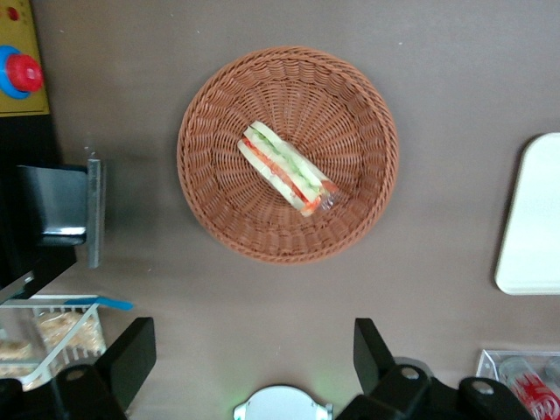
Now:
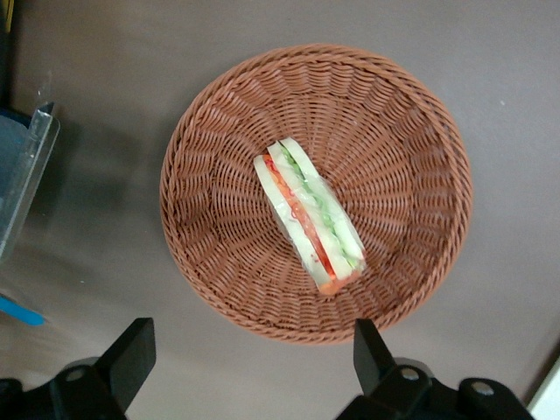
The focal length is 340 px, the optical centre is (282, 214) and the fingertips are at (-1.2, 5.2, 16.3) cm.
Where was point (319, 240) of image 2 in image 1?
[293, 183]
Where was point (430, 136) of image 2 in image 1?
[350, 88]
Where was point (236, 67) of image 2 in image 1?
[204, 86]
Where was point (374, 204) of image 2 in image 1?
[331, 147]
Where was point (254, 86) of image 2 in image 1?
[219, 94]
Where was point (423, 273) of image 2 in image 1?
[379, 184]
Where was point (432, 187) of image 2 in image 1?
[367, 122]
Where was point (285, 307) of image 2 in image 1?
[295, 240]
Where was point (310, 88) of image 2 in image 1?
[259, 81]
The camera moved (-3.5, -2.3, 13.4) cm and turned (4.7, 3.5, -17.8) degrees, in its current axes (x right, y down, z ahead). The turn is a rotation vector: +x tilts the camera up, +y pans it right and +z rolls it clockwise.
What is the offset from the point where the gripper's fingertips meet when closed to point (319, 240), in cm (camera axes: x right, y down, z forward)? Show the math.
Same point in image 1: (293, 183)
Lens distortion: small
Without the rotation = (293, 183) rotated by (-4.7, -3.5, 17.8) degrees = (277, 212)
Shift in x = 277 - 319 = -42 px
Pixels from centre = 277 - 282 = -5 px
Depth = (focal length * move right - pixels from centre * move ahead) / shift = (340 * (-3.5) - (-5) * 13.4) / (-42) = (-1190 - (-67)) / (-42) = -1123 / (-42) = 26.7 cm
Right of the camera = (x - centre x) * depth / focal length = (319 - 282) * 26.7 / 340 = 2.9 cm
Down from the camera = (y - centre y) * depth / focal length = (240 - 214) * 26.7 / 340 = 2.0 cm
From the fingertips = (right, down, depth) - fingertips = (2.9, 2.0, 26.7) - (-1.2, 5.2, 16.3) = (4.1, -3.2, 10.4) cm
Between the fingers? no
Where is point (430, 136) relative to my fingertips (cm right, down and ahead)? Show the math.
Same point in image 1: (350, 88)
Lens distortion: small
Without the rotation = (350, 88) rotated by (-4.7, -3.5, 17.8) degrees = (357, 142)
Shift in x = 357 - 430 = -73 px
Pixels from centre = 357 - 282 = 75 px
Depth = (focal length * move right - pixels from centre * move ahead) / shift = (340 * (-3.5) - 75 * 13.4) / (-73) = (-1190 - 1005) / (-73) = -2195 / (-73) = 30.1 cm
Right of the camera = (x - centre x) * depth / focal length = (430 - 282) * 30.1 / 340 = 13.1 cm
Down from the camera = (y - centre y) * depth / focal length = (136 - 214) * 30.1 / 340 = -6.9 cm
From the fingertips = (right, down, depth) - fingertips = (13.1, -6.9, 30.1) - (-1.2, 5.2, 16.3) = (14.3, -12.1, 13.8) cm
Between the fingers? no
